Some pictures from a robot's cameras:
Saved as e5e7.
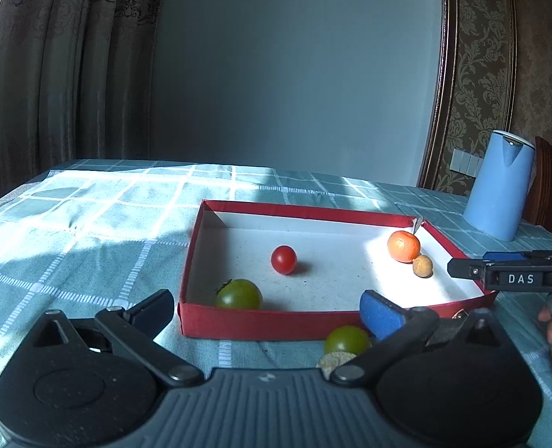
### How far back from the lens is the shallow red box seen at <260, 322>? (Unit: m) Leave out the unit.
0.183

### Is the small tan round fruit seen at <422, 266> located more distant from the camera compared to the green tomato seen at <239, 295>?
Yes.

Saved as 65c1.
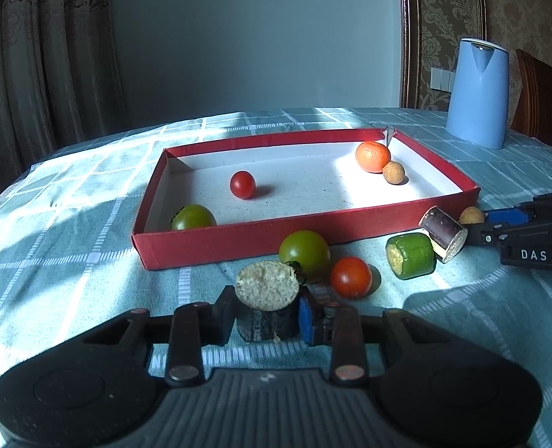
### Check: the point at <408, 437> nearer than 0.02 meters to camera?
No.

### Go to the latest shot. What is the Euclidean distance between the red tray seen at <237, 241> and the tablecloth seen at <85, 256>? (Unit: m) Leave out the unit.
0.145

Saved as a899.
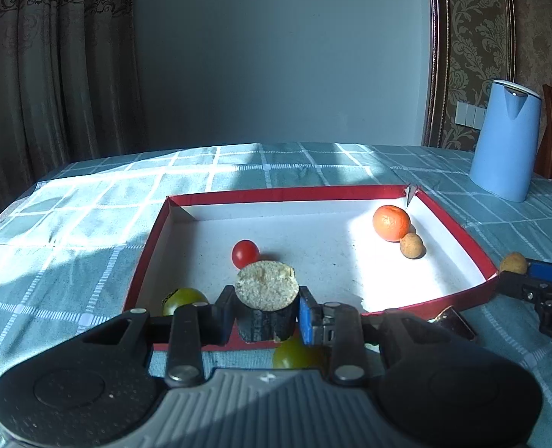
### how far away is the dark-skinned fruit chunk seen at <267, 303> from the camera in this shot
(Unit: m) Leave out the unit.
0.129

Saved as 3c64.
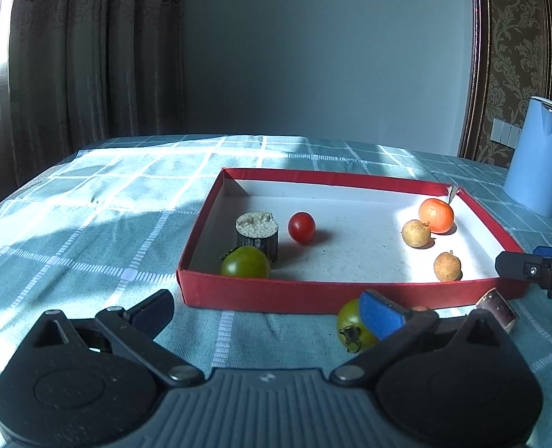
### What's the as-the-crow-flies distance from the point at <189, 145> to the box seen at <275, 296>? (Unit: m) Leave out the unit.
0.450

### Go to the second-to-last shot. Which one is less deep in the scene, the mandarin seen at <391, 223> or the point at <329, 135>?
mandarin seen at <391, 223>

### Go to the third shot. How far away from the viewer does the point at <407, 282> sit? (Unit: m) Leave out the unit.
0.247

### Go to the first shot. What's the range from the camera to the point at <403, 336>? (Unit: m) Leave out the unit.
0.076

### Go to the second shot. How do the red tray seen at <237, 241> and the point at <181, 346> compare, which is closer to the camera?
point at <181, 346>

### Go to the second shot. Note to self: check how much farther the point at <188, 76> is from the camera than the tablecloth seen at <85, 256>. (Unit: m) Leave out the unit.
0.849

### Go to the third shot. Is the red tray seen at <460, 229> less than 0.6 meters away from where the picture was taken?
Yes.

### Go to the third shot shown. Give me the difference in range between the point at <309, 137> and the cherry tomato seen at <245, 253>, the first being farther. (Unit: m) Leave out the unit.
0.886

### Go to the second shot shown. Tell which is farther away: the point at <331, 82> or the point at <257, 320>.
point at <331, 82>

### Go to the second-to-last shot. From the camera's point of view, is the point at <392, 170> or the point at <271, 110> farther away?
point at <271, 110>

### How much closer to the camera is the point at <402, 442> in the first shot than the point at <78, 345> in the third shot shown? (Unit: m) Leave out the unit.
0.022

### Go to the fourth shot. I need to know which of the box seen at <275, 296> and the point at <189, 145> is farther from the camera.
point at <189, 145>

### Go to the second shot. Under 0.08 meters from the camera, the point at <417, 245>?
No.

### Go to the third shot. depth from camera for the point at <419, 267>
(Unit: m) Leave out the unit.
0.264

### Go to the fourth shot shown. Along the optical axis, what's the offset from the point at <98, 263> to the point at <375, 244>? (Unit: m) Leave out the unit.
0.053

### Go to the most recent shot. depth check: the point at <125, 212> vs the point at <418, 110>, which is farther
point at <418, 110>

